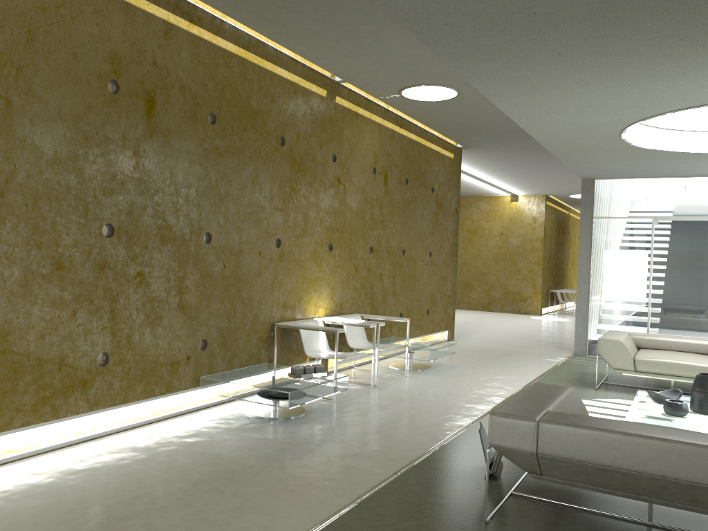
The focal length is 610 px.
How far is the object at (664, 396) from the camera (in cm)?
520.7
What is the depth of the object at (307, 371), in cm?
528.6
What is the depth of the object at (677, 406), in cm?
482.5
